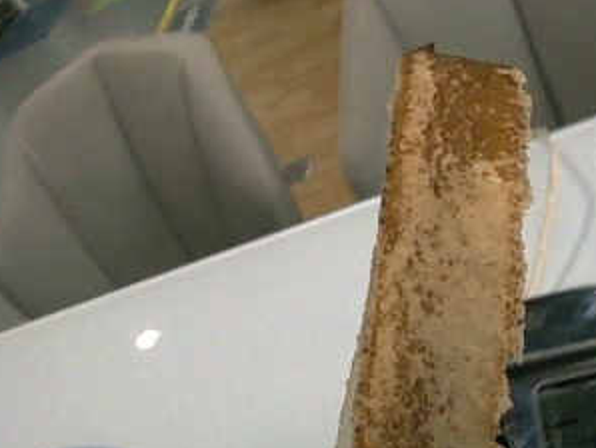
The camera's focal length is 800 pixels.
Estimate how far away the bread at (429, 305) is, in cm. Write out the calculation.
True span ≈ 1.7 cm
Edge pixels: (369, 295), (521, 320)
Apparent span = √((521 - 369)² + (320 - 295)²) = 154 px
Depth = focal length × true span / apparent span = 800 × 1.7 / 154 = 8.8 cm
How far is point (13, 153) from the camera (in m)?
1.149
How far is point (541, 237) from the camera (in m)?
0.689
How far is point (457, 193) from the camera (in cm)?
9.3
